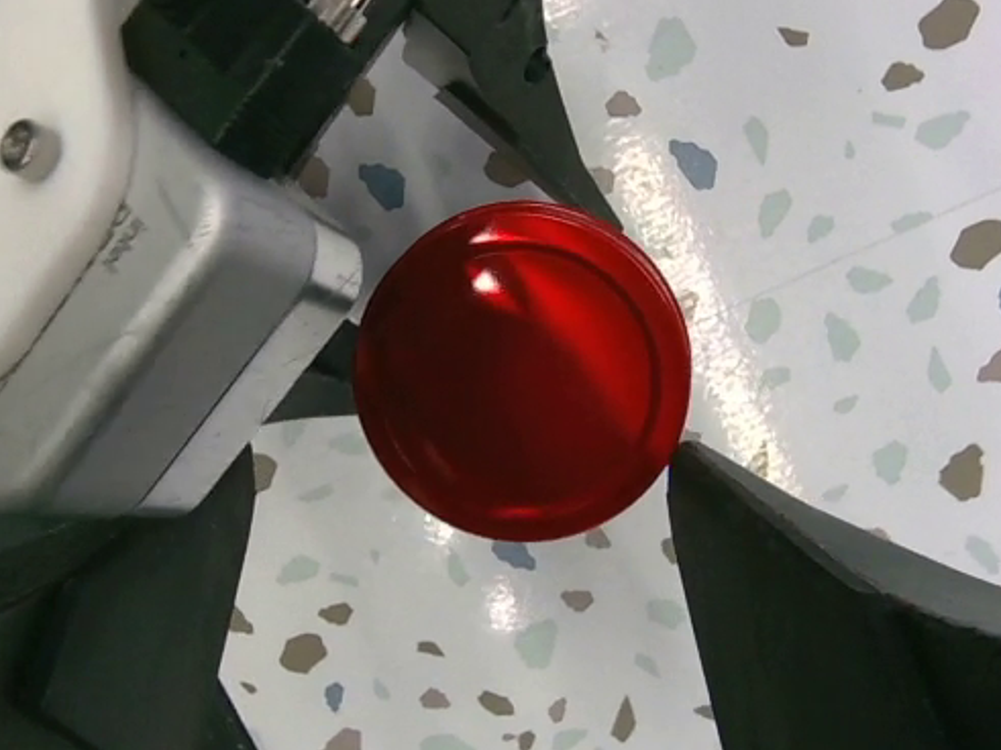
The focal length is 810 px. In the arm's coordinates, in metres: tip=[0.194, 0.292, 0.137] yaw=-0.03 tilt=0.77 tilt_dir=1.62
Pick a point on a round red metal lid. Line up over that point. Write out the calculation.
Round red metal lid: pixel (522, 361)
Spot straight below the gripper: (458, 455)
Offset right in the image ~ 0.012 m
Offset up in the image ~ 0.018 m
Image right, in the arm's axes = (cos(yaw), sin(yaw)) = (cos(-0.03), sin(-0.03)) = (1.000, -0.030)
Image up, in the arm's axes = (-sin(yaw), cos(yaw)) = (0.030, 1.000)
Move = offset right * image right + offset up * image up = 0.012 * (1.000, -0.030) + 0.018 * (0.030, 1.000) = (0.013, 0.018) m
New position = tip + move = (0.194, 0.292) + (0.013, 0.018) = (0.207, 0.310) m
Distance to move = sqrt(0.013**2 + 0.018**2) = 0.022 m
Lined up to begin with (within 0.02 m)? 0.022 >= 0.02, so no
